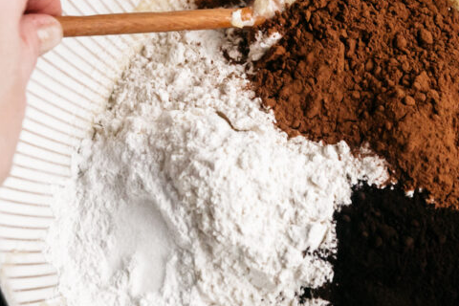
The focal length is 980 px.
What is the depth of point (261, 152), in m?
0.402
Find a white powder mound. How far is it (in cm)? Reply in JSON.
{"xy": [204, 220], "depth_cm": 40.2}
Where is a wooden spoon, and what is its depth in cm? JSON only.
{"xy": [156, 22], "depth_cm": 40.8}
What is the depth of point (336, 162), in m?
0.408
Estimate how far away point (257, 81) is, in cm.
42.1
